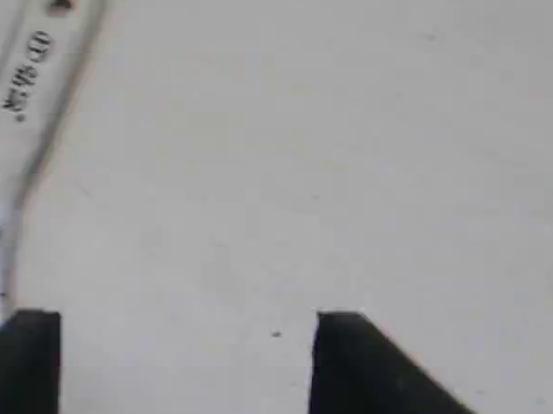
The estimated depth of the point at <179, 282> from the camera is 28 cm.
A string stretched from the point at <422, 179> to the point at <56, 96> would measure 13 cm.
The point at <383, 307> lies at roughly 28 cm from the camera.
